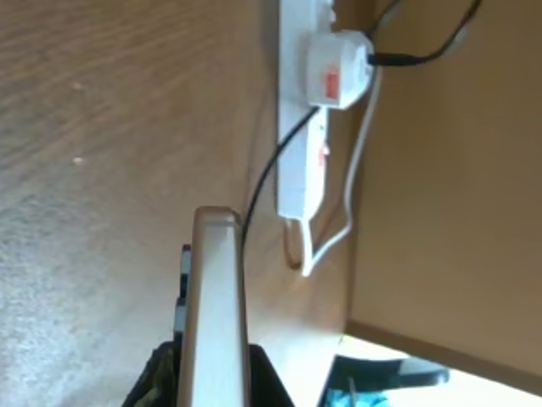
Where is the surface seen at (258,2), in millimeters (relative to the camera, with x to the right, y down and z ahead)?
(-8, -128, 352)

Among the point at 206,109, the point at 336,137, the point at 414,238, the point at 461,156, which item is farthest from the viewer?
the point at 414,238

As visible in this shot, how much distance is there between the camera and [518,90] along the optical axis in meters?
0.73

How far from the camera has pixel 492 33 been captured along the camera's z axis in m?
0.72

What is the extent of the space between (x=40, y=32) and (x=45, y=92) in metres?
0.02

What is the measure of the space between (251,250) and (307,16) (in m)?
0.17

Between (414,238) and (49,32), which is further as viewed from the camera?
(414,238)

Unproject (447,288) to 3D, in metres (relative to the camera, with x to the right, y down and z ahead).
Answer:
(0.264, 0.126, 0.884)

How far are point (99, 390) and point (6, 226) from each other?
0.10 meters

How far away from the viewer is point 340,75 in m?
0.38

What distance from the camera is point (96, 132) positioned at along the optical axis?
0.699ft

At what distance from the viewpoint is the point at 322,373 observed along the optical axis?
0.79m

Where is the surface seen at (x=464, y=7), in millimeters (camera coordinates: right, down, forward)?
(242, -247, 716)

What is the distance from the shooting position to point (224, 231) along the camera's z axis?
0.09 meters

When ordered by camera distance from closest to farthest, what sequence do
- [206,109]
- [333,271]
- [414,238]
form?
[206,109]
[333,271]
[414,238]

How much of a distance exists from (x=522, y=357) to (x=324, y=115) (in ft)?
2.02

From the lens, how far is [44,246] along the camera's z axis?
19.5 centimetres

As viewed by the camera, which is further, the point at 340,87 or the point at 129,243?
the point at 340,87

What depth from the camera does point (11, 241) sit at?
0.18m

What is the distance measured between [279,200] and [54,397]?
0.879ft

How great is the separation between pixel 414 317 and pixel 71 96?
0.82m

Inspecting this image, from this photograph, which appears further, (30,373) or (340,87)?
(340,87)

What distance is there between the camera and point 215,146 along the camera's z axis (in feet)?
1.06
